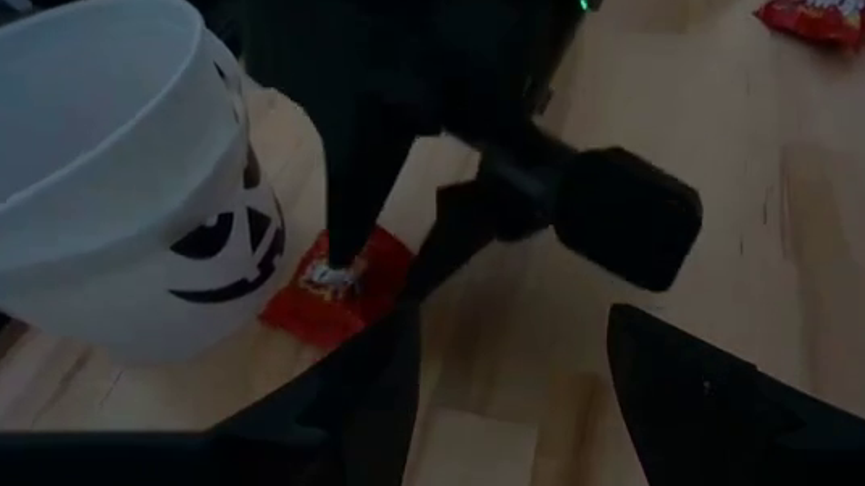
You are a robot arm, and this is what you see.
Before approaching the bucket at pixel <108, 188>, how far must I move horizontally and vertically to be lined up? Round it. 13 centimetres left, 1 centimetre up
What's the along-axis gap between the gripper tips and the bucket at pixel <108, 188>? Round it. 7 centimetres
